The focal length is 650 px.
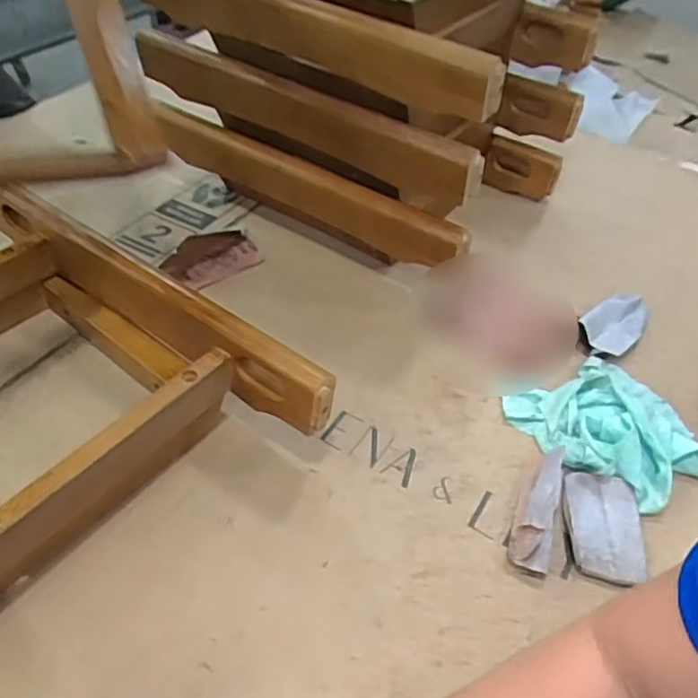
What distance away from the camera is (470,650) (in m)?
0.519

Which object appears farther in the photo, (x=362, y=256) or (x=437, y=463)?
(x=362, y=256)

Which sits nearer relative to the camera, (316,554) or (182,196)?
(316,554)

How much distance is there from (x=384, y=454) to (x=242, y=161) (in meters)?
0.437

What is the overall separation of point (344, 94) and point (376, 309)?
25.7 centimetres

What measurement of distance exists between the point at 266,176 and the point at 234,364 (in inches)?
13.08

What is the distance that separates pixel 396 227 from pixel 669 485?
39.6cm

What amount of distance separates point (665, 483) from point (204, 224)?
657mm

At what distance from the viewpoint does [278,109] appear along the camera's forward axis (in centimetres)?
77.9

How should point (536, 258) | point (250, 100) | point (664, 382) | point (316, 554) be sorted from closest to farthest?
1. point (316, 554)
2. point (664, 382)
3. point (250, 100)
4. point (536, 258)

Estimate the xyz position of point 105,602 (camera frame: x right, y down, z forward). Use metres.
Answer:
(-0.196, 0.204, 0.522)

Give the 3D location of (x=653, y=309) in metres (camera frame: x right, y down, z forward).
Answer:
(0.378, -0.050, 0.804)

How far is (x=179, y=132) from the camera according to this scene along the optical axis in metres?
0.876

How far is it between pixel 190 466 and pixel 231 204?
1.499ft

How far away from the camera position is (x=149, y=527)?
0.568 meters

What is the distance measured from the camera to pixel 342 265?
2.854ft

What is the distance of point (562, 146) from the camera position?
943mm

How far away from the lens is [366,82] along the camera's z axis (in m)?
0.712

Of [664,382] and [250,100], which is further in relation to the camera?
[250,100]

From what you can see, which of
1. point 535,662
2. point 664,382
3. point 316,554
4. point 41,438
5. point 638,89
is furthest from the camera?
point 638,89

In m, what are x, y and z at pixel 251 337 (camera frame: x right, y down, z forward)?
(-0.089, -0.010, 0.595)

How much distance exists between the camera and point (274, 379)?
23.21 inches

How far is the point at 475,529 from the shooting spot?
1.952 feet
